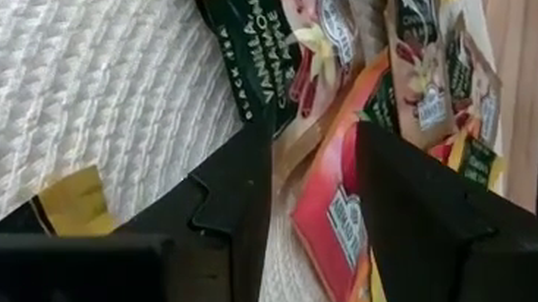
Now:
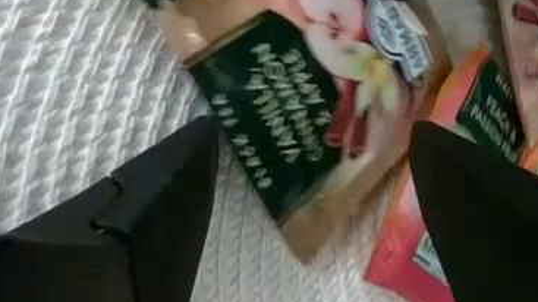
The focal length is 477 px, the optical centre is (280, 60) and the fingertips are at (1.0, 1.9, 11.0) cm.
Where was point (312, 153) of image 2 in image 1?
[281, 100]
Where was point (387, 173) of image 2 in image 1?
[321, 139]
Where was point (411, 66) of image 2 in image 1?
[343, 53]
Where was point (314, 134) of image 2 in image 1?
[283, 84]
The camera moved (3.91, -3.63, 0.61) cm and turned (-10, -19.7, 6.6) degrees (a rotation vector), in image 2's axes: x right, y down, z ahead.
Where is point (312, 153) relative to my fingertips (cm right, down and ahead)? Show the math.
Match in image 1: (281, 100)
Lens distortion: small
With the camera's turn undone = (281, 100) rotated by (10, 19.7, -6.6) degrees = (452, 5)
Shift in y = 5 - 153 = -148 px
Pixels from centre = 5 - 60 = -55 px
Depth = (focal length * move down - pixels from centre * move ahead) / shift = (477 * (-3.63) - (-55) * 0.61) / (-148) = (-1731.51 - (-33.55)) / (-148) = -1697.96 / (-148) = 11.5 cm
Right of the camera = (x - centre x) * depth / focal length = (312 - 280) * 11.5 / 477 = 0.8 cm
Down from the camera = (y - centre y) * depth / focal length = (153 - 60) * 11.5 / 477 = 2.2 cm
From the fingertips = (right, down, depth) - fingertips = (0.8, 2.2, 11.5) - (1.0, 1.9, 11.0) = (-0.2, 0.3, 0.5) cm
Between the fingers? yes
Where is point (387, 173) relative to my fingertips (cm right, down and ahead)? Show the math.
Match in image 1: (321, 139)
Lens distortion: small
With the camera's turn undone = (321, 139) rotated by (10, 19.7, -6.6) degrees = (502, 42)
Shift in y = 42 - 173 = -131 px
Pixels from centre = 42 - 60 = -18 px
Depth = (focal length * move down - pixels from centre * move ahead) / shift = (477 * (-3.63) - (-18) * 0.61) / (-131) = (-1731.51 - (-10.98)) / (-131) = -1720.53 / (-131) = 13.1 cm
Right of the camera = (x - centre x) * depth / focal length = (387 - 280) * 13.1 / 477 = 2.9 cm
Down from the camera = (y - centre y) * depth / focal length = (173 - 60) * 13.1 / 477 = 3.1 cm
From the fingertips = (right, down, depth) - fingertips = (2.9, 3.1, 13.1) - (1.0, 1.9, 11.0) = (1.9, 1.2, 2.1) cm
Between the fingers? no
